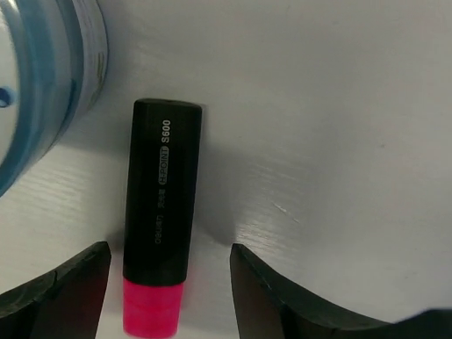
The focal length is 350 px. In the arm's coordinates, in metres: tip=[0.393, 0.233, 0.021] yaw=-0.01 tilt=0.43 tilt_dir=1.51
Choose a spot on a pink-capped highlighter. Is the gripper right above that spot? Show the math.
Pink-capped highlighter: at (167, 126)
Spot straight below the gripper: (168, 250)
Gap right in the picture ≈ 0.000 m
Gap up in the picture ≈ 0.056 m
Picture right, in the arm's axes = (cos(yaw), sin(yaw)) = (cos(-0.01), sin(-0.01)) = (1.000, -0.010)
Picture up, in the arm's axes = (-sin(yaw), cos(yaw)) = (0.010, 1.000)
Move = gap right × picture right + gap up × picture up = 0.000 × (1.000, -0.010) + 0.056 × (0.010, 1.000) = (0.001, 0.056) m
Goal = tip + move = (0.393, 0.233) + (0.001, 0.056) = (0.394, 0.289) m
Length of the move = √(0.001² + 0.056²) = 0.056 m
Lined up (within 0.02 m)? 0.056 ≥ 0.02, so no
